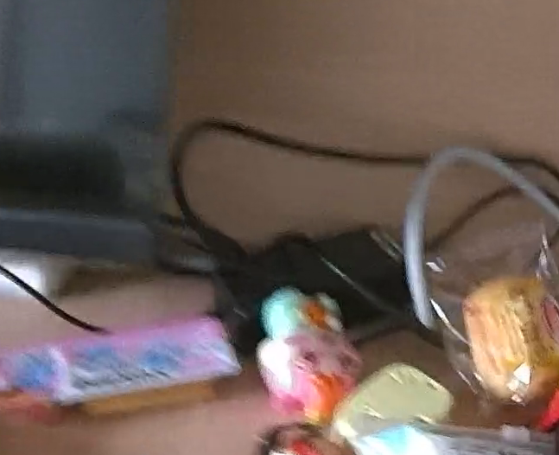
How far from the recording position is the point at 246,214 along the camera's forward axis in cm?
44.2

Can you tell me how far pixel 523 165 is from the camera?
1.325 feet

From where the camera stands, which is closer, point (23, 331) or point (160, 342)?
point (160, 342)

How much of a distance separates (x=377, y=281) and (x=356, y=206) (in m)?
0.060

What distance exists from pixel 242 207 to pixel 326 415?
17.5cm

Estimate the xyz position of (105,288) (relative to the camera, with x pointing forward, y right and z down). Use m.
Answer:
(0.439, -0.122, 0.038)

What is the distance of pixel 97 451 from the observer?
0.322m

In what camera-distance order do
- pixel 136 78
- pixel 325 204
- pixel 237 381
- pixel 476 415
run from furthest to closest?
1. pixel 325 204
2. pixel 237 381
3. pixel 476 415
4. pixel 136 78

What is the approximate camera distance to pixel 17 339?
0.394 metres

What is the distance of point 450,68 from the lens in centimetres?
38.1

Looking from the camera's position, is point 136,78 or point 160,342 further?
point 160,342

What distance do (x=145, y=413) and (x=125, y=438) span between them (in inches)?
0.86

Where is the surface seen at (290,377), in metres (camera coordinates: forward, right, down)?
(0.320, 0.005, 0.075)

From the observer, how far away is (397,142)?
40.8 centimetres

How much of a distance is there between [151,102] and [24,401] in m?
0.167

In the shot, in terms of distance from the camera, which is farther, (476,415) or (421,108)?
(421,108)

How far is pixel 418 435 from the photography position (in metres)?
0.254

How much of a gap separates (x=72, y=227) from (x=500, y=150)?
0.267 m

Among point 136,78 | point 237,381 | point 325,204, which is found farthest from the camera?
point 325,204

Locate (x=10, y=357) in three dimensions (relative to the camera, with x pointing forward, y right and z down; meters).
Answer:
(0.327, -0.150, 0.063)

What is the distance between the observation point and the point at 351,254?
0.414m

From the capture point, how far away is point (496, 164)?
40.3 cm

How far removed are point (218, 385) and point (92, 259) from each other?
0.118 m
